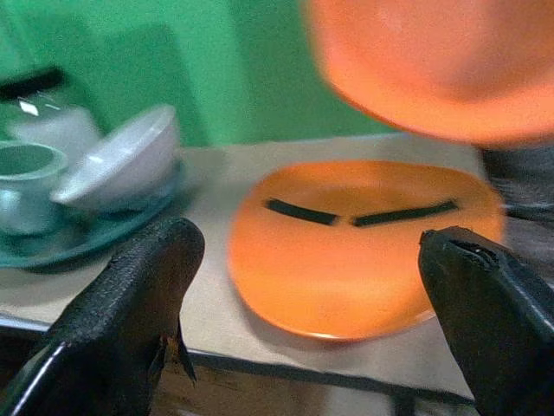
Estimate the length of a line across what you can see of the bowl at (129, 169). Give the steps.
Real size ~ 12.1 cm
Opposite edges: (75, 207), (178, 137)
Size in pixels = sqrt((178 - 75)**2 + (207 - 137)**2) = 125 px
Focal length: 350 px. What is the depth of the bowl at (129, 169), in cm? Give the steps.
Distance from the camera = focal length * real size / size in pixels = 350 * 12.1 / 125 = 33.9 cm
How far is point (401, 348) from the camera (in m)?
0.21
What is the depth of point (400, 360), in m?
0.20
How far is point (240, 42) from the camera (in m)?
0.43
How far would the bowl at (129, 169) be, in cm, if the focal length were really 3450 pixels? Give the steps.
Distance from the camera = focal length * real size / size in pixels = 3450 * 12.1 / 125 = 334.0 cm
